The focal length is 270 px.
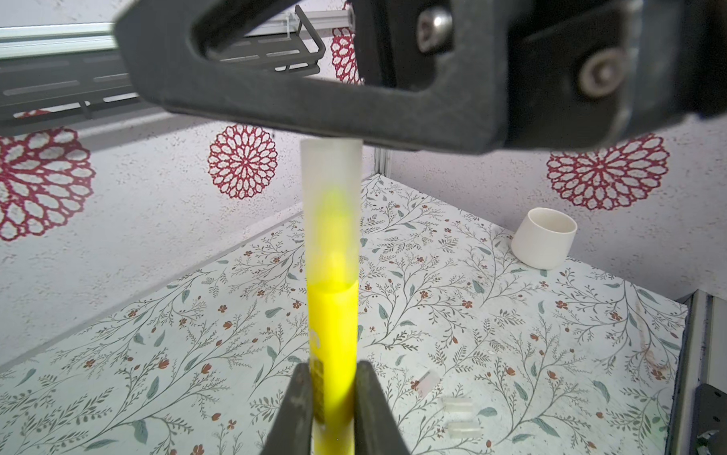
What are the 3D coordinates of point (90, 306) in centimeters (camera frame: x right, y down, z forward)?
(-53.6, 14.6, 47.8)

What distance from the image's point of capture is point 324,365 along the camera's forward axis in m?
0.081

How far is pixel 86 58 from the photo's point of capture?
336mm

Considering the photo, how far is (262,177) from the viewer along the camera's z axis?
655mm

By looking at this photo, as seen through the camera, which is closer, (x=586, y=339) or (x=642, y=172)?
(x=586, y=339)

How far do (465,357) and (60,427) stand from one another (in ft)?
1.935

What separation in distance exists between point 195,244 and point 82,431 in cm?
34.1

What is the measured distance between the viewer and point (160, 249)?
21.14 inches

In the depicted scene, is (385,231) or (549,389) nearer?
(549,389)

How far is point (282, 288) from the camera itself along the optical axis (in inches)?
21.06

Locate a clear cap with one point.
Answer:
[330,184]

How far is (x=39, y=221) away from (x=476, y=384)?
722 millimetres

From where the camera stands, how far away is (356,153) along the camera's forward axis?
7.0 centimetres

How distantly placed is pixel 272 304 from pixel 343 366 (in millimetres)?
465

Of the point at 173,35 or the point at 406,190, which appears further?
the point at 406,190

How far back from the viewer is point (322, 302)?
0.076 metres

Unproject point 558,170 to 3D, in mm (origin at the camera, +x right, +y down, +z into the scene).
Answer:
(412, -115, 620)

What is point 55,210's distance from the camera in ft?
1.289

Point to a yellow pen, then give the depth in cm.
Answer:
(333, 318), 7.8 cm
